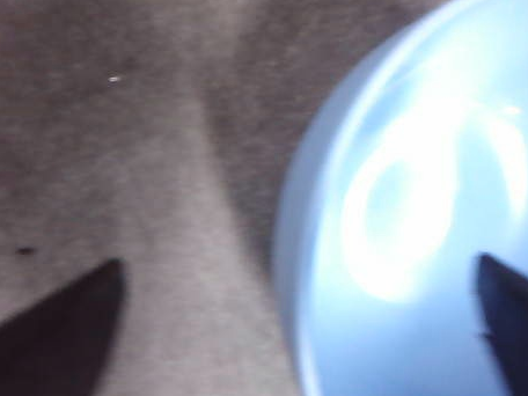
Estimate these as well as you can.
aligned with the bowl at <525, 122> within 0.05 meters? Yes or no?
no
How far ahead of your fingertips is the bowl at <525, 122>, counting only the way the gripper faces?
Looks like 5.8 centimeters.
